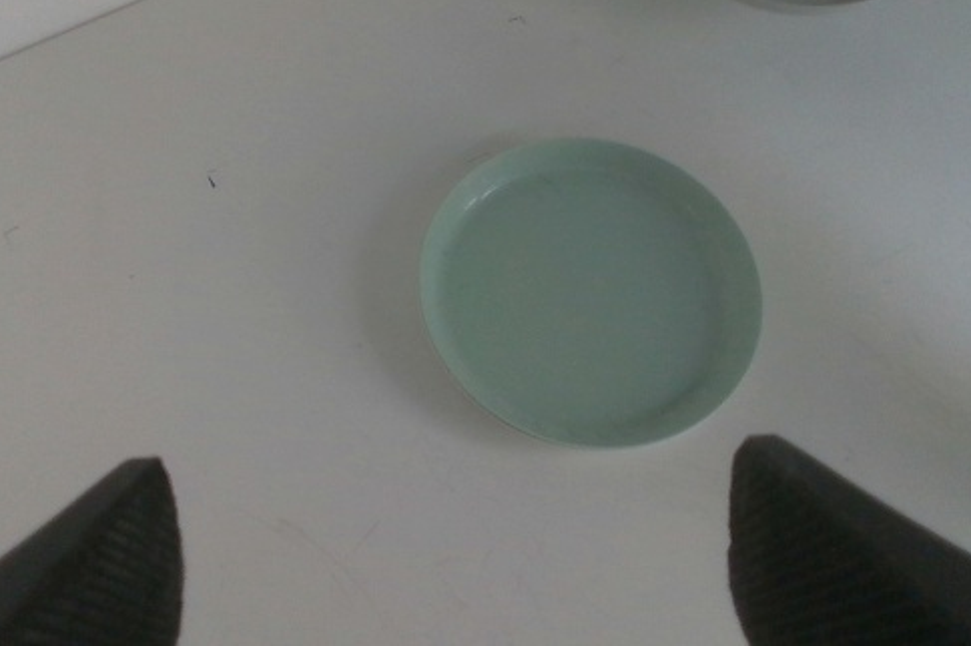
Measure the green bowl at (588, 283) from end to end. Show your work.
Physical size ≈ 18.8 cm
Endpoints: (422, 292), (759, 292)
Apparent size = 759 - 422 = 337 px
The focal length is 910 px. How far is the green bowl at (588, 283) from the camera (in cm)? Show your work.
Depth = focal length × physical size / apparent size = 910 × 18.8 / 337 = 50.8 cm
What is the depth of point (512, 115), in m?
0.584
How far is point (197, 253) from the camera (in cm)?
52.2
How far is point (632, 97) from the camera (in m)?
0.594
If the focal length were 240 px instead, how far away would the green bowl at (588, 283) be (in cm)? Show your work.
Depth = focal length × physical size / apparent size = 240 × 18.8 / 337 = 13.4 cm
